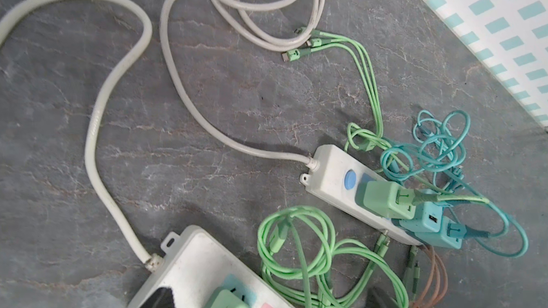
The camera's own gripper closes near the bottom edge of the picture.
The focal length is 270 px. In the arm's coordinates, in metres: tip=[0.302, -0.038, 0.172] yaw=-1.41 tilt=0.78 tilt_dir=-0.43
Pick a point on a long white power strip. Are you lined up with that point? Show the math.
Long white power strip: at (187, 276)
Where the gripper would land, going straight down: (179, 246)
Error right in the image ≈ 0.007 m
Error up in the image ≈ -0.021 m
Image right, in the arm's axes = (cos(yaw), sin(yaw)) = (cos(-1.41), sin(-1.41)) = (0.160, -0.987)
Image up, in the arm's axes = (-sin(yaw), cos(yaw)) = (0.987, 0.160)
Move = error right * image right + error up * image up = 0.007 * (0.160, -0.987) + (-0.021) * (0.987, 0.160) = (-0.020, -0.010) m
Target = tip + move = (0.302, -0.038) + (-0.020, -0.010) = (0.282, -0.048) m
Distance to move = sqrt((-0.020)^2 + (-0.010)^2) = 0.022 m
Lined up (within 0.02 m)? 0.022 >= 0.02, so no
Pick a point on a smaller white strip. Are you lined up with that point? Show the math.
Smaller white strip: at (333, 174)
Where the gripper would land, going straight down: (179, 246)
Error right in the image ≈ 0.157 m
Error up in the image ≈ 0.056 m
Image right, in the arm's axes = (cos(yaw), sin(yaw)) = (cos(-1.41), sin(-1.41)) = (0.160, -0.987)
Image up, in the arm's axes = (-sin(yaw), cos(yaw)) = (0.987, 0.160)
Move = error right * image right + error up * image up = 0.157 * (0.160, -0.987) + 0.056 * (0.987, 0.160) = (0.080, -0.146) m
Target = tip + move = (0.302, -0.038) + (0.080, -0.146) = (0.382, -0.184) m
Distance to move = sqrt(0.080^2 + (-0.146)^2) = 0.166 m
Lined up (within 0.02 m)? 0.166 >= 0.02, so no
